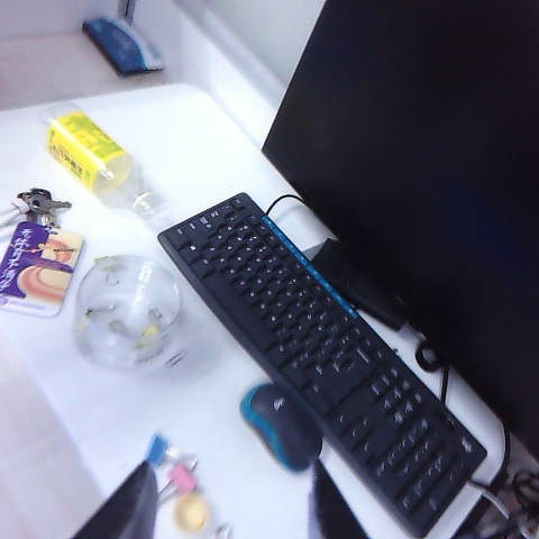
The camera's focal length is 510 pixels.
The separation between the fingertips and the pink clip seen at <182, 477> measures 41 cm.
